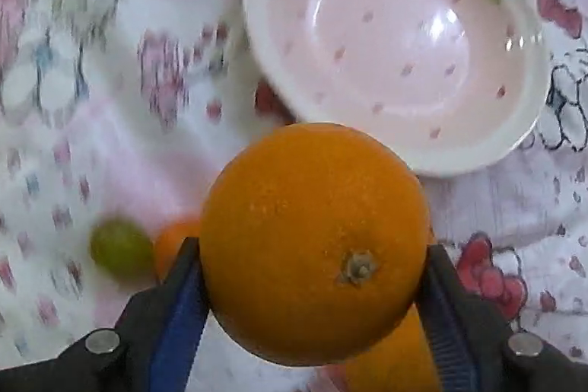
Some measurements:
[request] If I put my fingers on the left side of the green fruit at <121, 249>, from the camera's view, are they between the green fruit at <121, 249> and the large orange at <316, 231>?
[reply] no
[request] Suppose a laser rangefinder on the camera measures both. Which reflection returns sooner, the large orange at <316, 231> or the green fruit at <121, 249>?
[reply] the large orange
